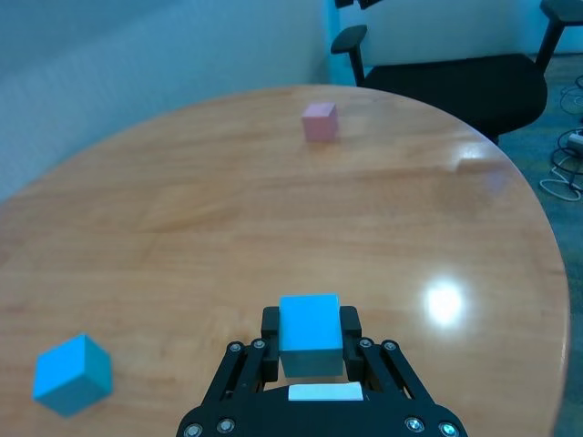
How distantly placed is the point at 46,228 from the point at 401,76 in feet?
3.896

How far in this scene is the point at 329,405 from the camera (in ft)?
0.328

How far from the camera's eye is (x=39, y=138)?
0.491 metres

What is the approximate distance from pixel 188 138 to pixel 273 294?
30.0cm

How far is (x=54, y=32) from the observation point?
0.486 m

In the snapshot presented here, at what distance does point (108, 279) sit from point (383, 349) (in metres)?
0.251

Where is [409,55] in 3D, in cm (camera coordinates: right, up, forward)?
(43.3, 58.9, 125.8)

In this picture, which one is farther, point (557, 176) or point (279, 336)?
point (557, 176)

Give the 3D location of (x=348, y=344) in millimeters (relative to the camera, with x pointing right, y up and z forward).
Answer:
(26, -53, 154)

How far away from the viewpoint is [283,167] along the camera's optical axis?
372mm

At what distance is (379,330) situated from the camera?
0.712 feet

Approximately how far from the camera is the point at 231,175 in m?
0.386

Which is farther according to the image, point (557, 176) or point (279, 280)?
point (557, 176)

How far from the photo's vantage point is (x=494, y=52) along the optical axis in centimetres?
117.6

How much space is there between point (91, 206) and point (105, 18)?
333 mm

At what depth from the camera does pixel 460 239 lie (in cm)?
25.4

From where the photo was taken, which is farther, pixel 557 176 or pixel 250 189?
pixel 557 176

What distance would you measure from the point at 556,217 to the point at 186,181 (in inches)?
50.42

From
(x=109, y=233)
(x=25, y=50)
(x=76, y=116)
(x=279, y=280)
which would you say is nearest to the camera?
(x=279, y=280)

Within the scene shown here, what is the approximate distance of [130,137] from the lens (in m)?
0.521

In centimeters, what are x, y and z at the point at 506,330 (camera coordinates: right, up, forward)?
(12.3, -6.1, 20.0)

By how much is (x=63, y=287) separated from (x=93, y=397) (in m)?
0.131

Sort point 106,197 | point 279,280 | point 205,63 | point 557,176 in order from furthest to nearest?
point 557,176 > point 205,63 > point 106,197 > point 279,280
